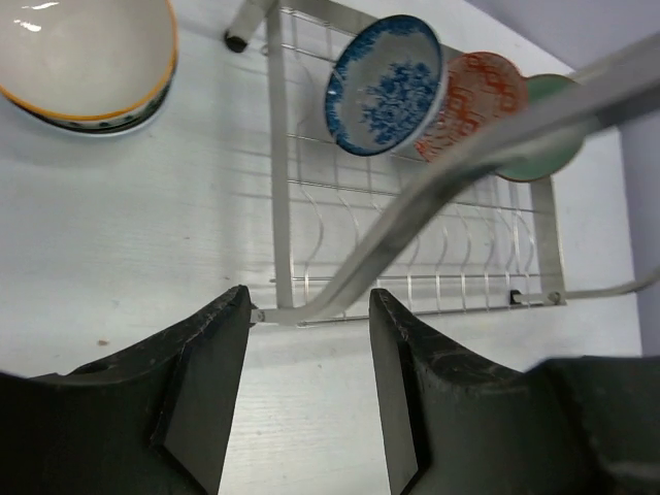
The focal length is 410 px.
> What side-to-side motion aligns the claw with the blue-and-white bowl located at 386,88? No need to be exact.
65 millimetres to the right.
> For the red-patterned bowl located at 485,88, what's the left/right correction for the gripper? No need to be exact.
It comes to 175 millimetres to the right.
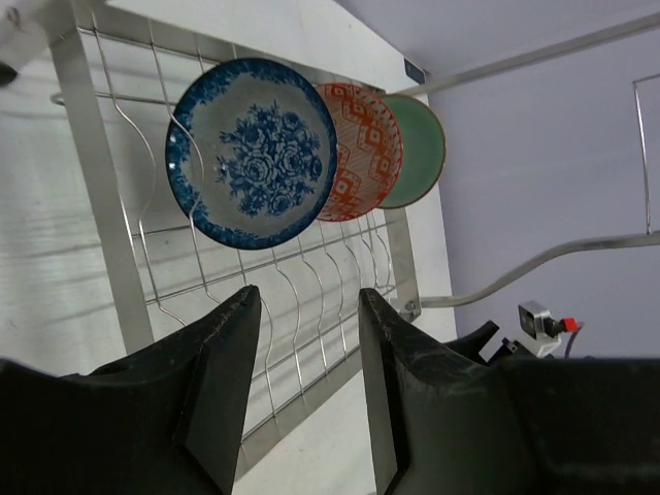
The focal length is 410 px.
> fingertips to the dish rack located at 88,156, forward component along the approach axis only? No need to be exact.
Estimated 89 millimetres.
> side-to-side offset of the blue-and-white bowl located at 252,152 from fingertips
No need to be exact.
48 millimetres to the left to line up with the blue-and-white bowl located at 252,152.
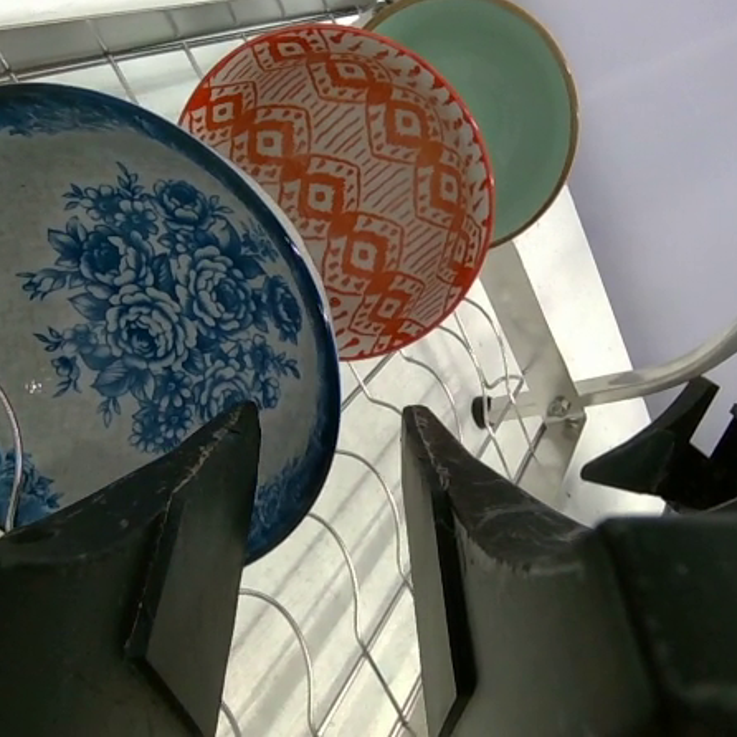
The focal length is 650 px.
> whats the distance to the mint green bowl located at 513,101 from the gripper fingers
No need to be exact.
It's 205 millimetres.
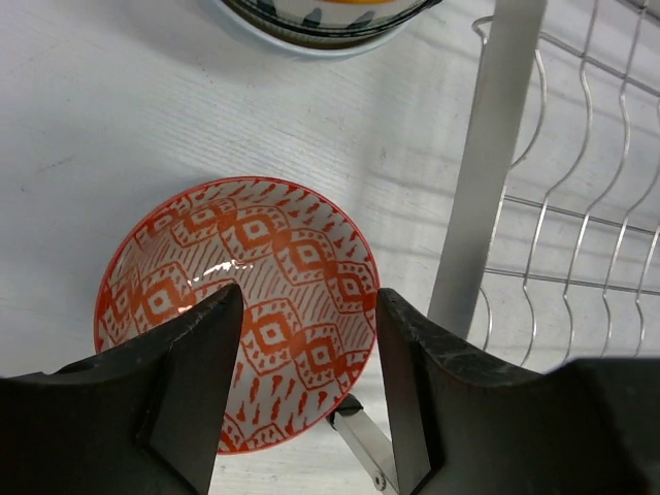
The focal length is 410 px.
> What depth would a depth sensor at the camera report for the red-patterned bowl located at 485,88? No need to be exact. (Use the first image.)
I'd estimate 425 millimetres.
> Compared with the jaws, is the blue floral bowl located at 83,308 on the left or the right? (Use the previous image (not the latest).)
Confirmed: left.
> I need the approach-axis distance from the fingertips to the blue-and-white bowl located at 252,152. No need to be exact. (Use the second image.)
Approximately 168 millimetres.
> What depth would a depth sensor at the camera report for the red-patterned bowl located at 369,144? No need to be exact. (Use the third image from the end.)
It's 382 millimetres away.
